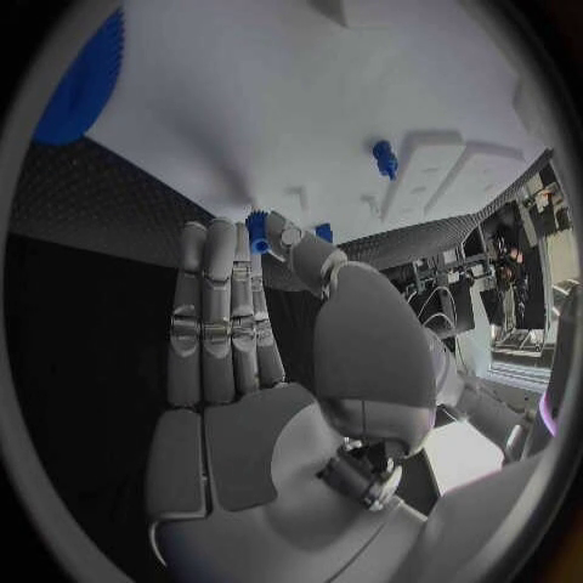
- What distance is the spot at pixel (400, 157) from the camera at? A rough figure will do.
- That's 4 inches.
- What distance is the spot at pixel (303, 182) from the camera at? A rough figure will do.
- That's 5 inches.
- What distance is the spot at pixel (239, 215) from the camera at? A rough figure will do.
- That's 6 inches.
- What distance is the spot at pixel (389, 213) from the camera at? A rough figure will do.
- That's 7 inches.
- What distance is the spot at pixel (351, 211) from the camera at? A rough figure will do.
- That's 7 inches.
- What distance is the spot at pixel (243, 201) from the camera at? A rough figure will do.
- That's 5 inches.
